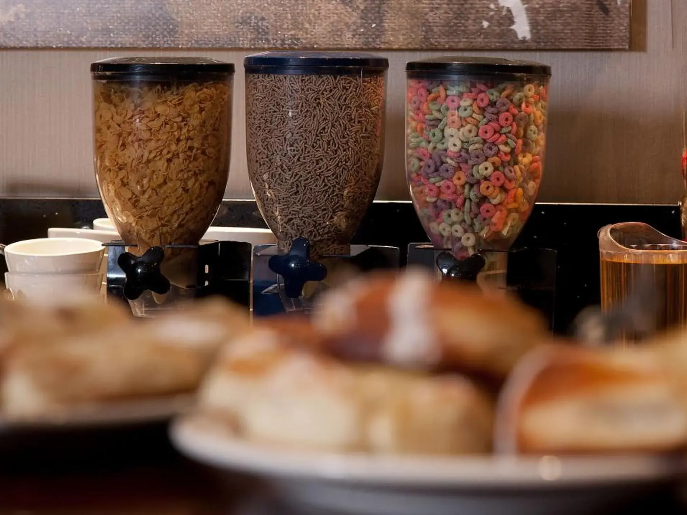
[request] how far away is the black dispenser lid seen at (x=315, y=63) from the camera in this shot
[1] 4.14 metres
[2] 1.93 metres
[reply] [2]
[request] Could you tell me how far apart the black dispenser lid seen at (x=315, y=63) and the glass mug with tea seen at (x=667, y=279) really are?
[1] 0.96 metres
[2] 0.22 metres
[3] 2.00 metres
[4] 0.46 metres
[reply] [4]
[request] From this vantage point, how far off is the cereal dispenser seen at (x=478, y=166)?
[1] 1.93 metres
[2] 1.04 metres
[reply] [1]
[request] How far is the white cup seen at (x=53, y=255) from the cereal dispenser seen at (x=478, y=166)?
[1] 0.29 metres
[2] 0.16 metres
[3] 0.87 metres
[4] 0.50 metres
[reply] [4]
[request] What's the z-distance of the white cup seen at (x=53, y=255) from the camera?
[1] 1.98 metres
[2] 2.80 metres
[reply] [1]
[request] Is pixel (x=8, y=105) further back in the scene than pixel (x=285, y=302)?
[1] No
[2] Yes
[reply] [2]
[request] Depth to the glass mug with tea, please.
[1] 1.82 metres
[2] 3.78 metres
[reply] [1]
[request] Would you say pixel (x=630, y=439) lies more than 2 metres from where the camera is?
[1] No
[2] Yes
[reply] [1]
